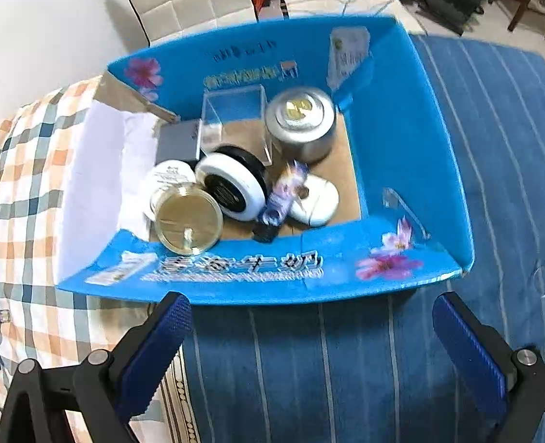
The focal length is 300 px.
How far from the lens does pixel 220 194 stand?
277 millimetres

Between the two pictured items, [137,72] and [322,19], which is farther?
[137,72]

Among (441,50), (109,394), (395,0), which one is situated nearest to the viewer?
(109,394)

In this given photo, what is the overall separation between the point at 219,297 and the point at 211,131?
210mm

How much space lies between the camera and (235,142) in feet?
1.077

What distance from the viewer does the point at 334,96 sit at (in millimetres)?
307

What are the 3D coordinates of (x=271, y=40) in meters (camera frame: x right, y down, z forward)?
(-0.006, -0.179, 0.257)

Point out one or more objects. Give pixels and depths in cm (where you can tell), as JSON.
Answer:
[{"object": "blue cardboard box", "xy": [289, 280], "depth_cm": 20.1}, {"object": "metal tin", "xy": [303, 125], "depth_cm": 26.2}, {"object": "clear case", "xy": [236, 115]}, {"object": "checked cloth", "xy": [23, 188]}]

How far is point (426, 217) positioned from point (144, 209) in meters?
0.262

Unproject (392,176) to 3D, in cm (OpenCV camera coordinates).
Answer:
(10.4, -3.9, 24.2)

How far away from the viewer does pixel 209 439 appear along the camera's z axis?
0.259 metres

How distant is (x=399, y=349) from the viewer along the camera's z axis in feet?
0.825

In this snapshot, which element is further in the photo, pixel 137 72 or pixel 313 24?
pixel 137 72

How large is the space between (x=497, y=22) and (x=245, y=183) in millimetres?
2032

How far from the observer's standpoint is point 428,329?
0.823 ft

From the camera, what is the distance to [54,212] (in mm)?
363

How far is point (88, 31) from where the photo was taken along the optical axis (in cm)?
70.2

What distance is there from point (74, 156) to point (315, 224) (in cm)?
25.2
